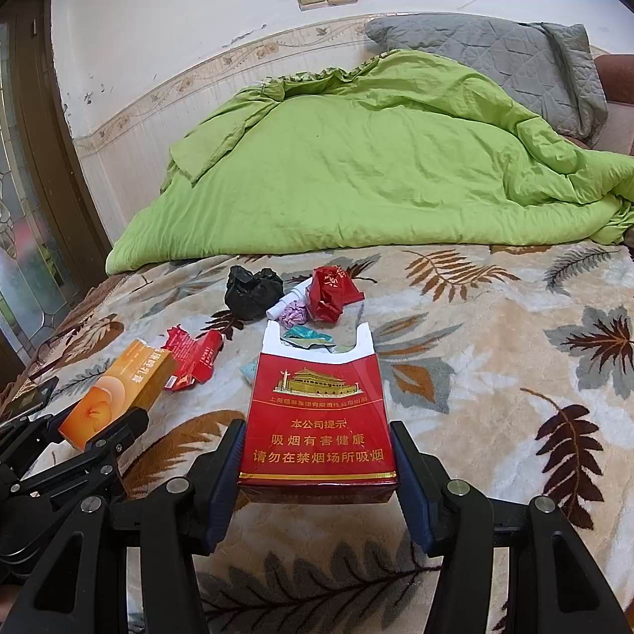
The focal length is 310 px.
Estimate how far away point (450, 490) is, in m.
0.07
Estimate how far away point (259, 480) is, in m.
0.09
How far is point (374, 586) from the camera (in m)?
0.12
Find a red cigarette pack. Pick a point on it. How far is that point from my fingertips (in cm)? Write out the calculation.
Where the fingertips would meet: at (318, 431), depth: about 12.9 cm
Red cigarette pack: at (319, 427), depth: about 10.4 cm
Forward = object depth - fingertip depth = 10.4 - 12.9 = -2.5 cm
Right of the fingertips: about 0.0 cm
Down from the fingertips: about -0.9 cm
Straight-line distance = sqrt(forward^2 + right^2 + down^2) = sqrt((-2.5)^2 + 0.0^2 + (-0.9)^2) = 2.7 cm
